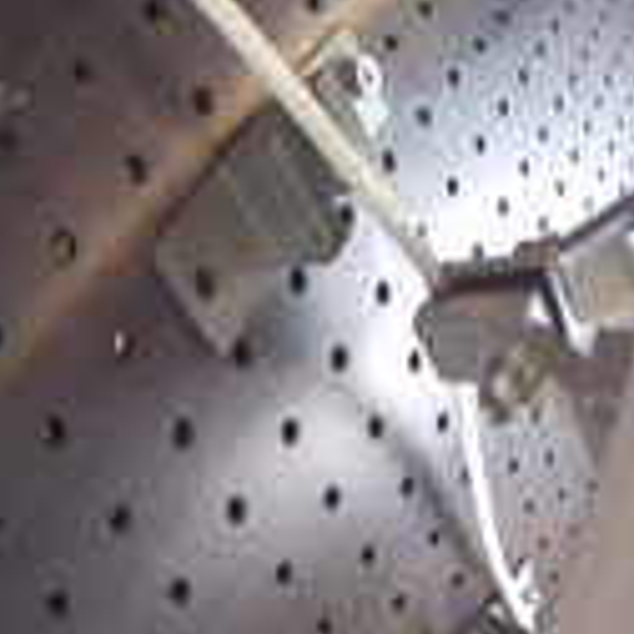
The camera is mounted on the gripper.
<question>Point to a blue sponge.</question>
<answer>I can't find the blue sponge in this picture.</answer>
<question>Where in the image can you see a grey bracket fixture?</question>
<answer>(254, 223)</answer>
